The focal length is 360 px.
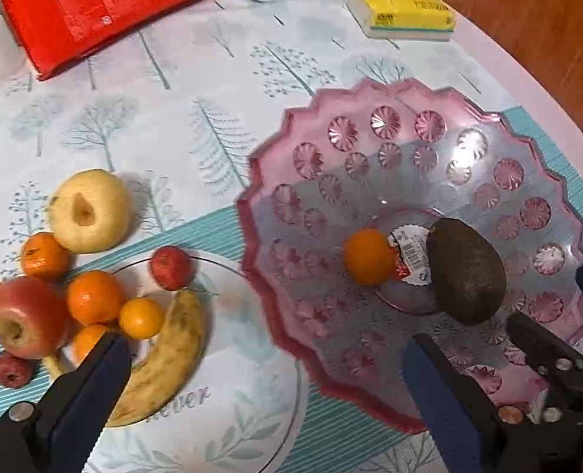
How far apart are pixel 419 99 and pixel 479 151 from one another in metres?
0.072

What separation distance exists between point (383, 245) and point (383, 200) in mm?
69

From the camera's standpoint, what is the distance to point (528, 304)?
0.785 feet

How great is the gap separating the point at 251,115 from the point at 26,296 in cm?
27.1

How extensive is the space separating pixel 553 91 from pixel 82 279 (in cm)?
203.1

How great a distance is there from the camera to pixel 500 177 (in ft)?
0.946

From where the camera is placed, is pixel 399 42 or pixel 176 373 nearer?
pixel 176 373

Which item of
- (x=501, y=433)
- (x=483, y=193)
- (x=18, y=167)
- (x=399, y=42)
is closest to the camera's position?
(x=501, y=433)

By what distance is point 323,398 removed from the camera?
0.786 feet

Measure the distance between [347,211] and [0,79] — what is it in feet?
1.914

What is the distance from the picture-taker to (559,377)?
0.376 feet

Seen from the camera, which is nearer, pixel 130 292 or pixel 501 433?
pixel 501 433

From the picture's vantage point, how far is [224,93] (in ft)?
1.234

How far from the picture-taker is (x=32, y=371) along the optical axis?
0.740 feet

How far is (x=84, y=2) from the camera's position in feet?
1.163

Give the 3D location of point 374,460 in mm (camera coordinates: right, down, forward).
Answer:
(62, 158, 218)

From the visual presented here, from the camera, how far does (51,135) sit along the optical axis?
34.8 cm

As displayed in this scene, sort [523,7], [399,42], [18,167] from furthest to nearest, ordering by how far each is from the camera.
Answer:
[523,7], [399,42], [18,167]

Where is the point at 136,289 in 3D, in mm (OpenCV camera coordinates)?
(-123, 43, 271)

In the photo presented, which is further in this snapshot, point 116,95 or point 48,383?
point 116,95

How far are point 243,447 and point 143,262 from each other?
0.167 metres

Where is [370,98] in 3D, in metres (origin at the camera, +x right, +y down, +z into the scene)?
(0.069, -0.118, 0.291)

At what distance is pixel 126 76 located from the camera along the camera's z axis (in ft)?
1.293
